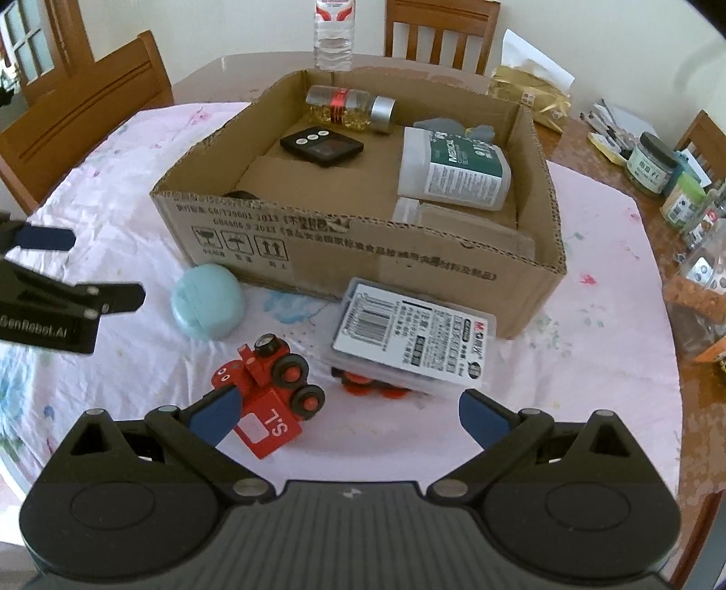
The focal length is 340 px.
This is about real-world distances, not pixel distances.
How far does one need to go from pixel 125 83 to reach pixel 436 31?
3.179 feet

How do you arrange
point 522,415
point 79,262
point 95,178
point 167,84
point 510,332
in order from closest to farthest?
point 522,415 < point 510,332 < point 79,262 < point 95,178 < point 167,84

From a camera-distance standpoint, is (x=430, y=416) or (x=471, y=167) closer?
(x=430, y=416)

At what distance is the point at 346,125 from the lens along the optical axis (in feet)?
1.01

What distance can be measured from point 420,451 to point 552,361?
0.372 feet

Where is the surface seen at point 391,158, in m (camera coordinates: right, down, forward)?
(0.037, -0.145, 0.295)

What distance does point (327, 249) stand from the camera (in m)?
0.18

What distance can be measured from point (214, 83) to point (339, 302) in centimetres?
51.5

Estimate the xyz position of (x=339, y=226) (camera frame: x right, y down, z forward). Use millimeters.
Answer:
(-7, -42, 163)

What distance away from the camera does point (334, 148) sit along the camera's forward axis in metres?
0.28

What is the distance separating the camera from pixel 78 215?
279 mm

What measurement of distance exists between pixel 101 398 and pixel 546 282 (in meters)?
0.29

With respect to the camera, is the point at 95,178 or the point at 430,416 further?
the point at 95,178

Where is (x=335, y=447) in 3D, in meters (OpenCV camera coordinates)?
(-0.010, 0.076, 0.178)

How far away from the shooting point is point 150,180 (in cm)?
29.9

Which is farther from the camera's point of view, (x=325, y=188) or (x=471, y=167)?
(x=325, y=188)

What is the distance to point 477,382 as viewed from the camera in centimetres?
15.6

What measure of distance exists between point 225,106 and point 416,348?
0.42 meters

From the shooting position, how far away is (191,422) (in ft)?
0.30

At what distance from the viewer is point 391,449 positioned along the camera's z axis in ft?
0.58

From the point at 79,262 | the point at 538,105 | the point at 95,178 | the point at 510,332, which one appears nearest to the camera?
the point at 510,332

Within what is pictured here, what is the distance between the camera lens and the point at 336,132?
0.980 ft

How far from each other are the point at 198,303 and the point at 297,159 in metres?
0.17
